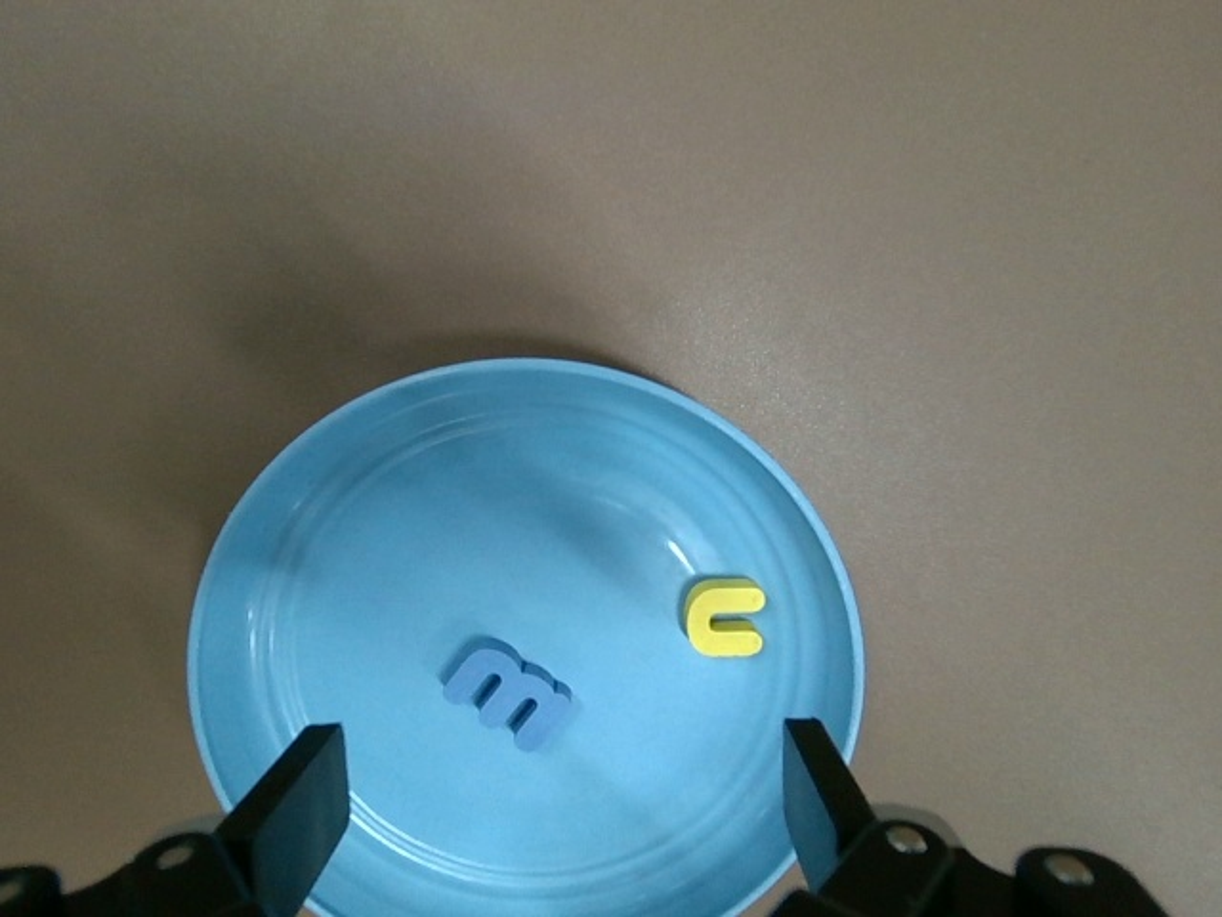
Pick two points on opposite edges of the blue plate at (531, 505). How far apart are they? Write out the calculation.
Actual span ≈ 19.2 cm
Opposite edges: (191, 638), (860, 638)
Span in the image = 860 − 191 = 669 px
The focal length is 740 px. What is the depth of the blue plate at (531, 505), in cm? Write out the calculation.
Depth = focal length × actual span / span in the image = 740 × 19.2 / 669 = 21.2 cm
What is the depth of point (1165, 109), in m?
0.214
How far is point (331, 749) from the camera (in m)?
0.141
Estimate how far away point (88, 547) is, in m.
0.229
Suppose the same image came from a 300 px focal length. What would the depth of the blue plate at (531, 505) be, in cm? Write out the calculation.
Depth = focal length × actual span / span in the image = 300 × 19.2 / 669 = 8.6 cm
